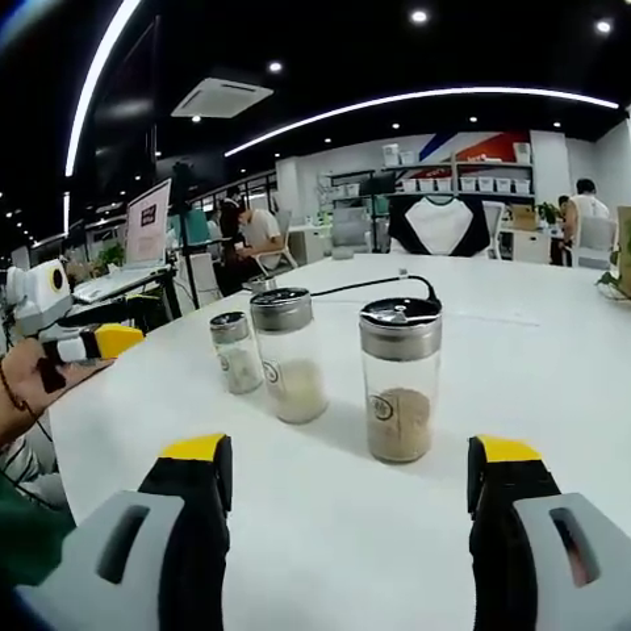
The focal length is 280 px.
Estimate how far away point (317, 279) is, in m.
0.801
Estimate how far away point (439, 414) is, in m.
0.243
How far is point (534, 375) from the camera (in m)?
0.272
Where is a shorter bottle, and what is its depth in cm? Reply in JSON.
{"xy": [283, 318], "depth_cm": 21.4}
